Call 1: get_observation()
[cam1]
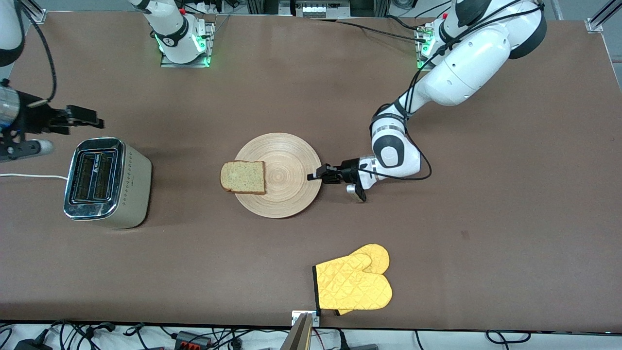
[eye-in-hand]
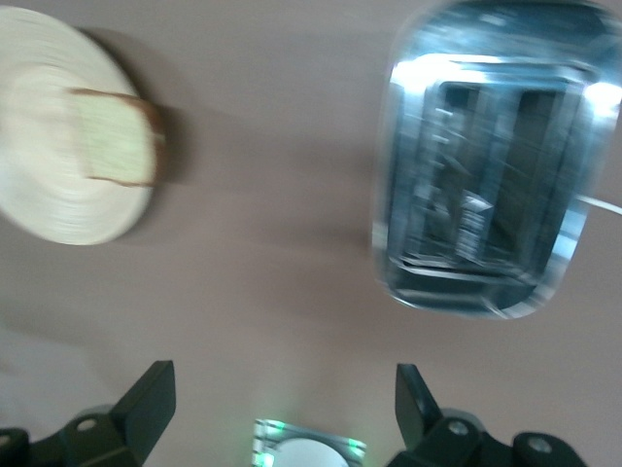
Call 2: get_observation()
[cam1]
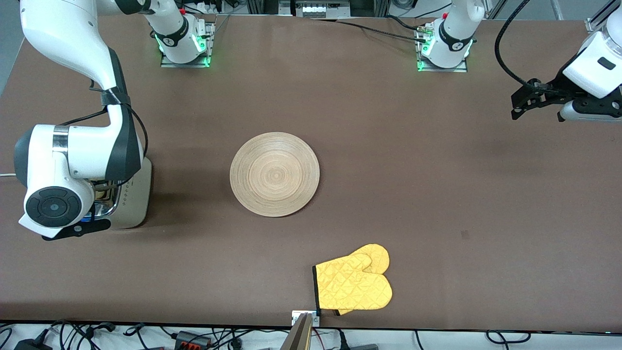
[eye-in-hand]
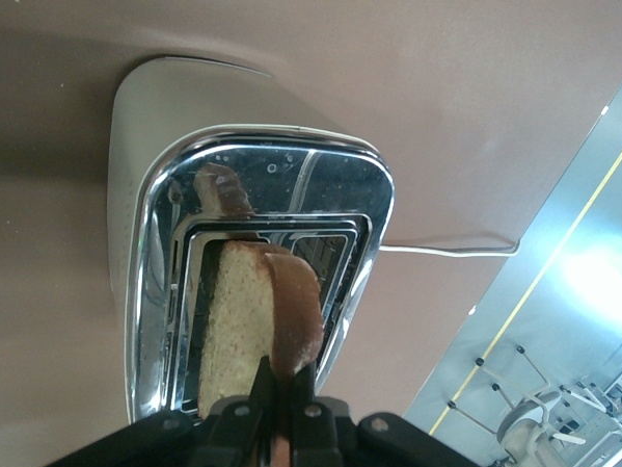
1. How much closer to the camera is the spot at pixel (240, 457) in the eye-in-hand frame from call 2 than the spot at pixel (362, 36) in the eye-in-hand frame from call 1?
0.341 metres
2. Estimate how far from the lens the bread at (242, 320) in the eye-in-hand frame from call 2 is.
0.189 metres
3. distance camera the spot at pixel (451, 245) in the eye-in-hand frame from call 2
0.624 metres
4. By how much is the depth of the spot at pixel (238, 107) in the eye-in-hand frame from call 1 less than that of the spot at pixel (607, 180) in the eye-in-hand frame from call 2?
1.914 metres
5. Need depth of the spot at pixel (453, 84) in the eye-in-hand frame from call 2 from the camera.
0.458 metres
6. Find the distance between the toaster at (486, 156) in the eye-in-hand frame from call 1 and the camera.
0.287 metres
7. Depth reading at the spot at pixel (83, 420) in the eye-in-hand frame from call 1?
0.111 metres
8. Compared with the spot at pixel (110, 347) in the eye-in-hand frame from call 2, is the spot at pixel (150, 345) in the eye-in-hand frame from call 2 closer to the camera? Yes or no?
yes
